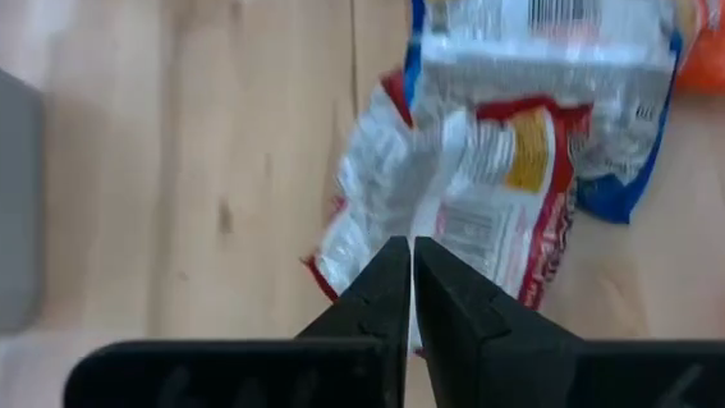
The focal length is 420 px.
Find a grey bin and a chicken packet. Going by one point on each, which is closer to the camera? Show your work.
Grey bin: pixel (1, 105), depth ≈ 27.0 cm
Chicken packet: pixel (532, 28), depth ≈ 18.8 cm
Depths: 18.8 < 27.0
Answer: chicken packet
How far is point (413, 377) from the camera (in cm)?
21.0
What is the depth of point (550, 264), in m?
0.18
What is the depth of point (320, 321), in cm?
6.3
